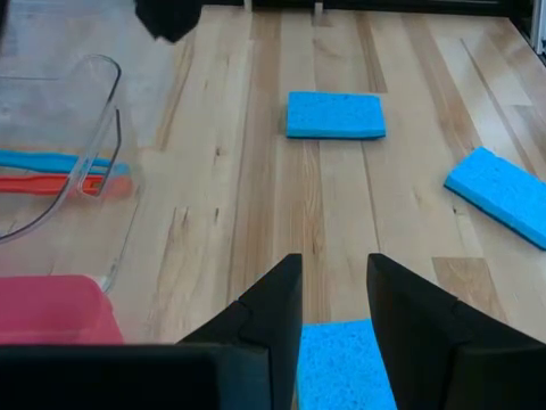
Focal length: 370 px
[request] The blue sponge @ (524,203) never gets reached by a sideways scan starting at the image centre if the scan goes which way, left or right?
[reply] left
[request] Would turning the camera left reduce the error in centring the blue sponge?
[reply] no
